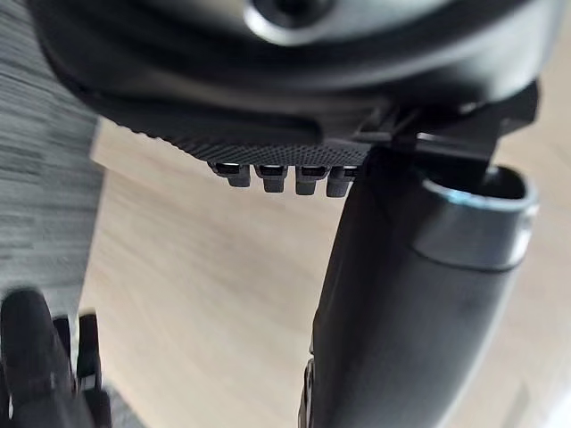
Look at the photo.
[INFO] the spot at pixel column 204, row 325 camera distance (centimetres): 45.9
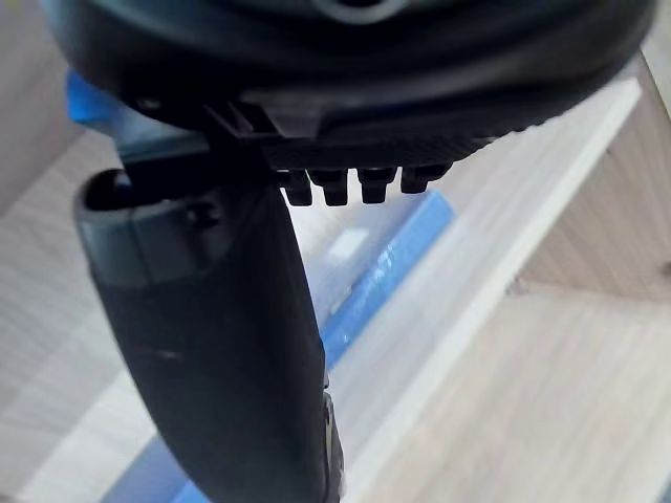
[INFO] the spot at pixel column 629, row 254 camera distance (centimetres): 40.5
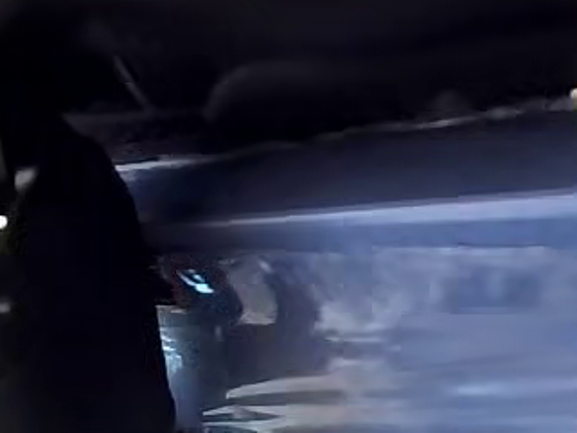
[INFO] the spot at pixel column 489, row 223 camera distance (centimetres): 7.2
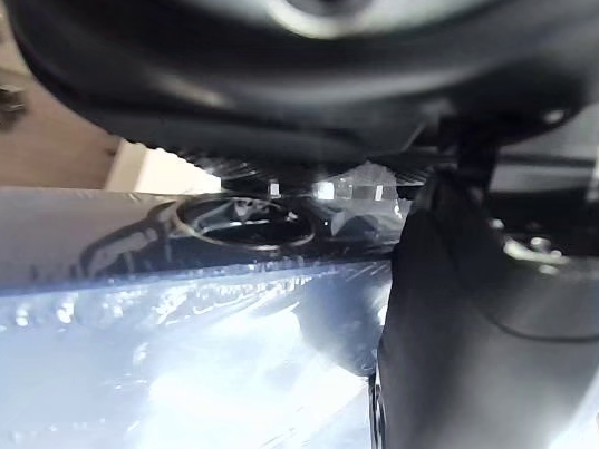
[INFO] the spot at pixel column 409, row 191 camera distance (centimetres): 8.3
